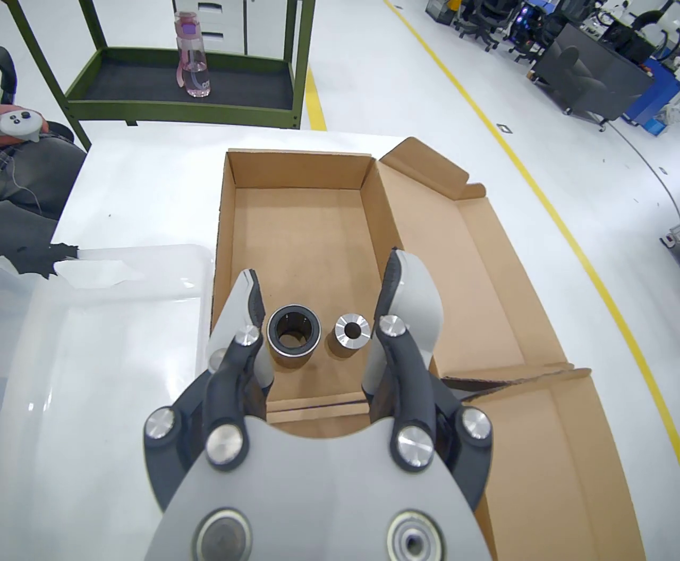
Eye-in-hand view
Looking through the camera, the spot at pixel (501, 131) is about 187.7 cm away.
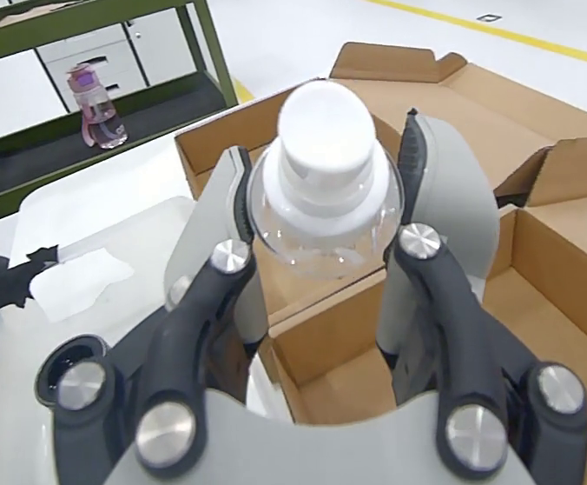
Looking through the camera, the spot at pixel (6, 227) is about 164.0 cm away.
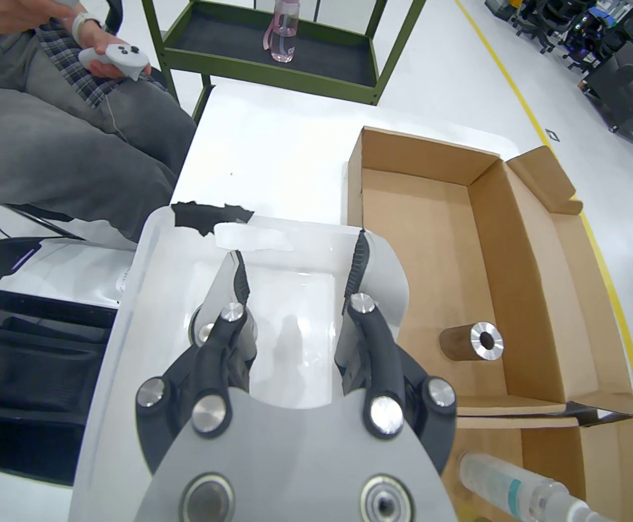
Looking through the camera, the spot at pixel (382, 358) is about 7.1 cm away.
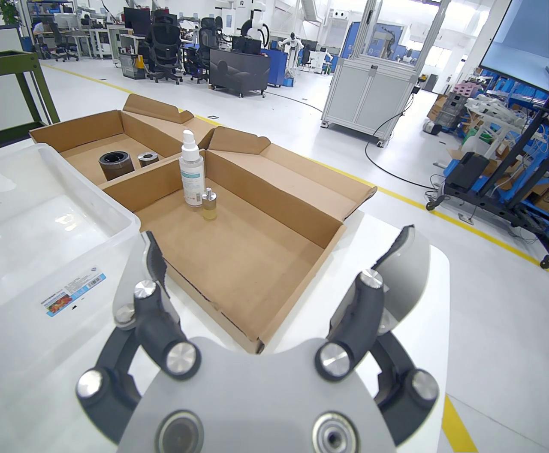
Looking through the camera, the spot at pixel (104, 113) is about 51.9 cm away.
